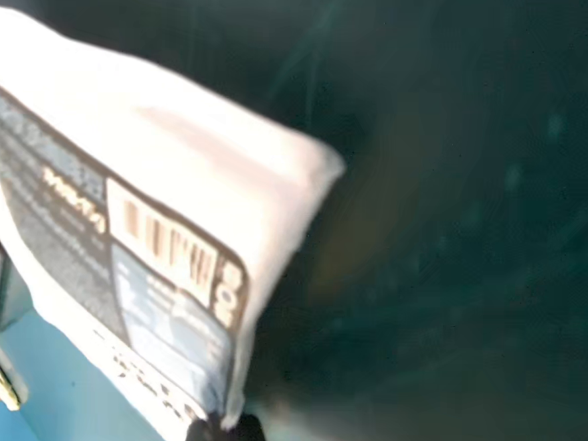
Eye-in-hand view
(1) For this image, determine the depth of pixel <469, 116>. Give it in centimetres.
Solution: 4.6 cm
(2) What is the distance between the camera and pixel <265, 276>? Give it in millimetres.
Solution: 66 mm
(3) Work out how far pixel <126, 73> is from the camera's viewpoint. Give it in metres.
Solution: 0.059 m
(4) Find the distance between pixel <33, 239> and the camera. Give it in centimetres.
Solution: 10.6 cm
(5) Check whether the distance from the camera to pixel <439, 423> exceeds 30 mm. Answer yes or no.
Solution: Yes
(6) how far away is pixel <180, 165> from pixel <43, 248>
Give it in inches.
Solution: 2.6 in
